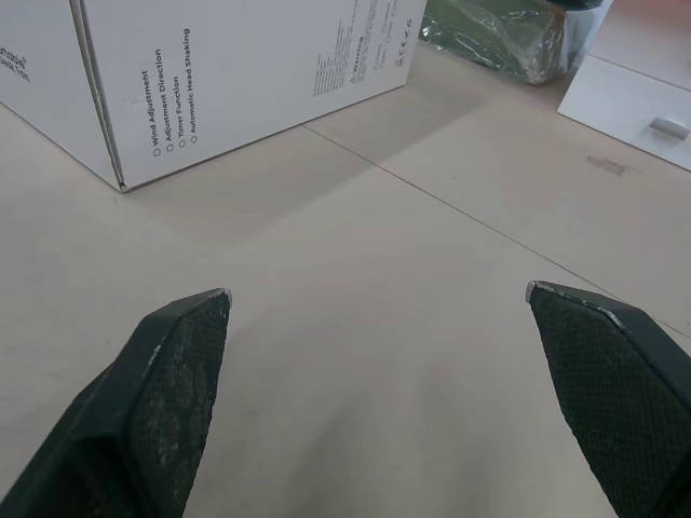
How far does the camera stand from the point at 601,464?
0.073m

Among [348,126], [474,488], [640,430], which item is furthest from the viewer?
[348,126]

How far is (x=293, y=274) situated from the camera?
175mm

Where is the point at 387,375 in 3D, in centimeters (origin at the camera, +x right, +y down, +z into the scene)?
(1.5, 3.8, 14.6)

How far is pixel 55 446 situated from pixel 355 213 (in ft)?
0.566

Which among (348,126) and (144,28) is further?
(348,126)

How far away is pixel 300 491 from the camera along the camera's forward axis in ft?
0.381

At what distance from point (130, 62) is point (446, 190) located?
6.64 inches

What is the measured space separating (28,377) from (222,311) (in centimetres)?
8.1

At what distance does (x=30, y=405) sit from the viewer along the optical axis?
123mm

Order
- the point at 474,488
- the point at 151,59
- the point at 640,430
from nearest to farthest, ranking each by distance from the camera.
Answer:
the point at 640,430 → the point at 474,488 → the point at 151,59

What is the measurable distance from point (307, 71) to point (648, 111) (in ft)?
0.954

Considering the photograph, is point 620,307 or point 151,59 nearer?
point 620,307

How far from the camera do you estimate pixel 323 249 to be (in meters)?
0.190

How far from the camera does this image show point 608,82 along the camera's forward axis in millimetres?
343

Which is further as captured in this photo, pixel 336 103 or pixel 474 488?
pixel 336 103

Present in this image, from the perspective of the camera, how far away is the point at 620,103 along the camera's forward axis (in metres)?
0.346

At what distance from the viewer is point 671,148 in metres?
0.343

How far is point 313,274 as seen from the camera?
0.581 feet

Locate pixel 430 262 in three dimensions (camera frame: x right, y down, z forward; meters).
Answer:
(0.040, -0.002, 0.197)

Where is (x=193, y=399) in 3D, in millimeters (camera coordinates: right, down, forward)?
(-27, 24, 76)

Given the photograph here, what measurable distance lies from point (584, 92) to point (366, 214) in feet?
0.891

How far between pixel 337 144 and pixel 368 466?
0.192m
